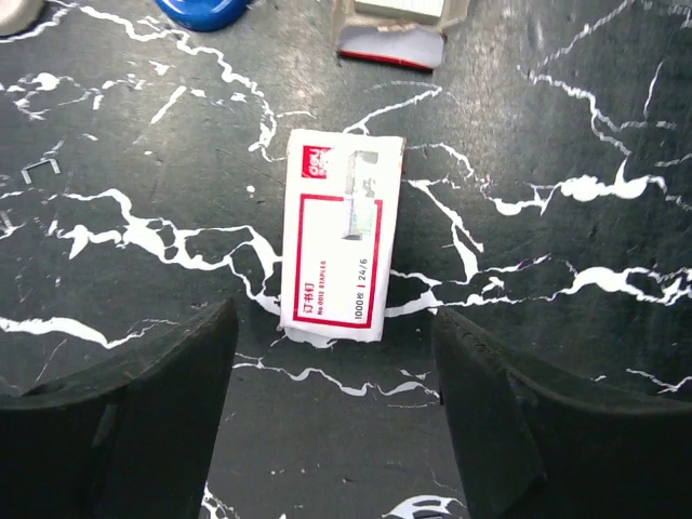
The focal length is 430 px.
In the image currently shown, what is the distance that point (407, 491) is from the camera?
0.571 feet

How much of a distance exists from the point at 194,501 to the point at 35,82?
0.151m

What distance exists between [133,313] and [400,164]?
11.6 centimetres

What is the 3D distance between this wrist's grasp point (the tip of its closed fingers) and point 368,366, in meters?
0.029

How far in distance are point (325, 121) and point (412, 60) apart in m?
0.035

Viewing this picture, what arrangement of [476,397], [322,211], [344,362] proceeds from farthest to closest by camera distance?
[344,362] > [322,211] > [476,397]

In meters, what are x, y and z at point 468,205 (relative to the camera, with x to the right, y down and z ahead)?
(0.046, -0.020, 0.151)

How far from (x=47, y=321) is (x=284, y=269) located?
0.343 ft

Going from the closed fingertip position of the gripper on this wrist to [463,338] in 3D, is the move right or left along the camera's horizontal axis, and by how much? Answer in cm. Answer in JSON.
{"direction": "right", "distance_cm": 3.6}

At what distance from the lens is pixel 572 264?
6.02 inches

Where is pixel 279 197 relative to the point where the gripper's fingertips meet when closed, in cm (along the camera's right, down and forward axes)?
(-1.9, -4.2, 0.4)

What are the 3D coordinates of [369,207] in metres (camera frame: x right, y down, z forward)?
(0.010, -0.018, 0.136)

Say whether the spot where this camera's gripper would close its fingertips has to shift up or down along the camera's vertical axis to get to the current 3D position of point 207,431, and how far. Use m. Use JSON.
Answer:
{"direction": "down", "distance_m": 0.030}

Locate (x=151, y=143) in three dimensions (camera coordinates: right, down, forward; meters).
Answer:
(-0.067, -0.043, 0.152)

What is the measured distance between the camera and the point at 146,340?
0.548 ft

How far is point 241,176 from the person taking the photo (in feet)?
0.502

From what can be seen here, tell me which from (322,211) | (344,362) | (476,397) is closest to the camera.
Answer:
(476,397)

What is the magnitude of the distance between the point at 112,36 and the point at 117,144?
37 mm

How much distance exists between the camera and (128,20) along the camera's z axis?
145mm

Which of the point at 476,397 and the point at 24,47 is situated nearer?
the point at 476,397

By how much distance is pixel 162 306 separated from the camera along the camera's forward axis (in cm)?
16.4

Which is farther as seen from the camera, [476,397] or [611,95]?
[611,95]

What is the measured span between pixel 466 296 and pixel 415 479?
0.261ft

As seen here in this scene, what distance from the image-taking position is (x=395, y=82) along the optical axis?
14.4 cm

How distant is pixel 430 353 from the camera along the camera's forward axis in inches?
6.38

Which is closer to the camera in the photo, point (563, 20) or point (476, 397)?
point (476, 397)

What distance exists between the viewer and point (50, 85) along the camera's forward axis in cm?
15.0
